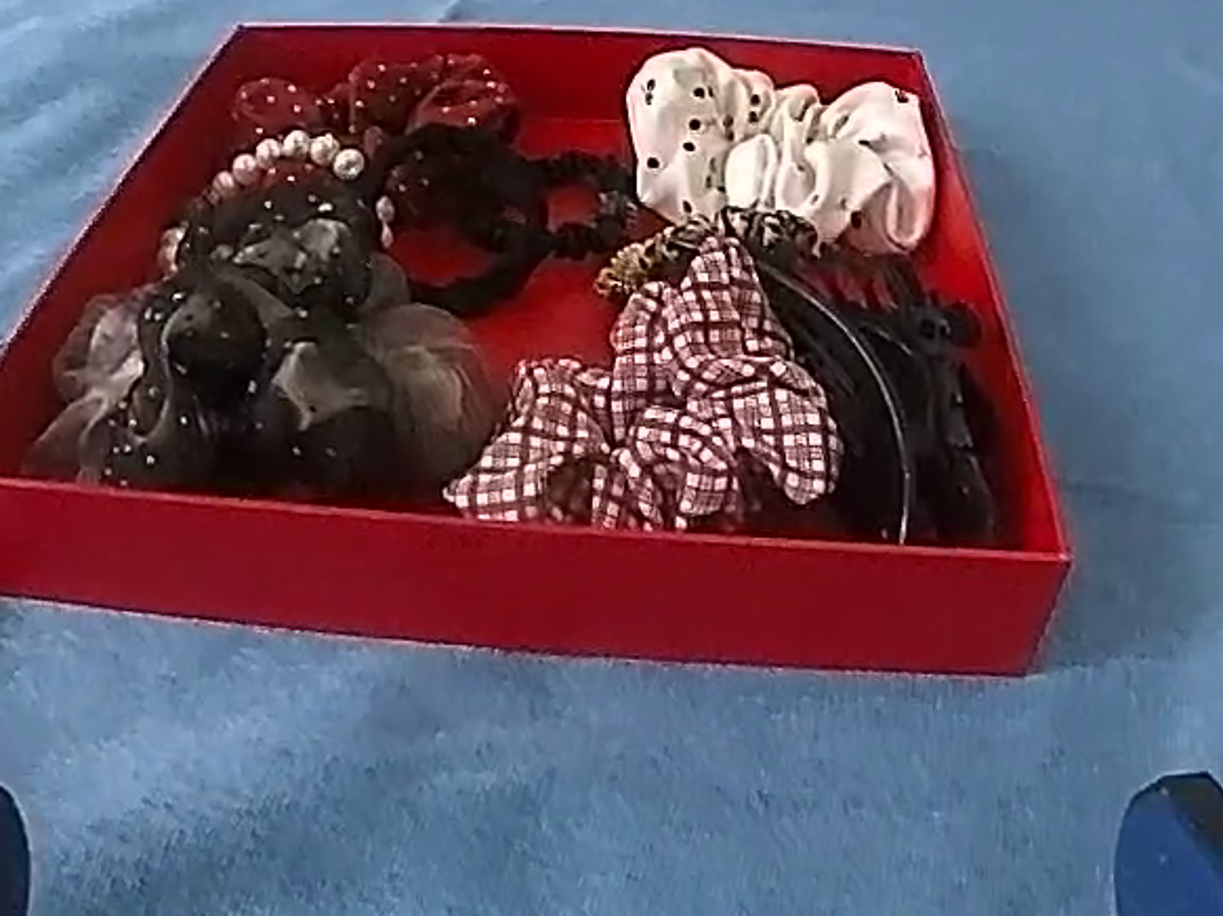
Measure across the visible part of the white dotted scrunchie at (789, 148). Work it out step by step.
Actual size: about 9.3 cm
Opposite edges: (624, 128), (935, 168)
Apparent size = sqrt((935 - 624)^2 + (168 - 128)^2) = 314 px
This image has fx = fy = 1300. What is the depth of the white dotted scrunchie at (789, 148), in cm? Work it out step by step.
Depth = focal length * actual size / apparent size = 1300 * 9.3 / 314 = 38.5 cm
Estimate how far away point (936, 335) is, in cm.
28.1
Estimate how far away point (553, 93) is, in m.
0.428
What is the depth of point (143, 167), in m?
0.354
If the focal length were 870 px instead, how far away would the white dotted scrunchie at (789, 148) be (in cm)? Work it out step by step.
Depth = focal length * actual size / apparent size = 870 * 9.3 / 314 = 25.8 cm
